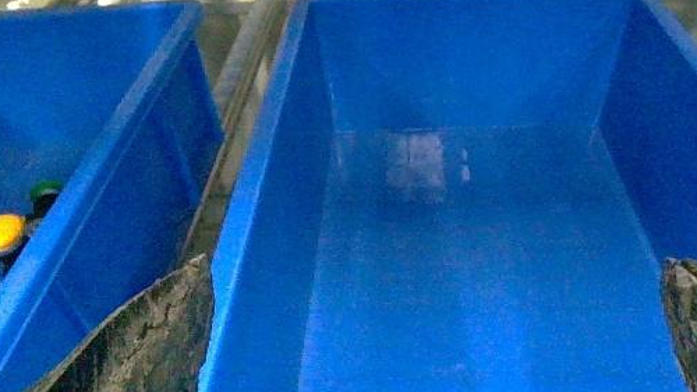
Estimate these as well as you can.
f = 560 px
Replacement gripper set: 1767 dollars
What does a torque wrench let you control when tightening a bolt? The tightening torque
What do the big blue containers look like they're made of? They look like they're made of plastic.
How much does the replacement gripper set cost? The replacement gripper set costs 1767 dollars.
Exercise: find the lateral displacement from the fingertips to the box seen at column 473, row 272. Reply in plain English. Estimate: 68mm to the right.
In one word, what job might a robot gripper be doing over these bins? Picking
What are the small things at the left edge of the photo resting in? They're inside a blue bin.
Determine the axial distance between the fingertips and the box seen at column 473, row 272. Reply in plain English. Roughly 308mm ahead of the tips.
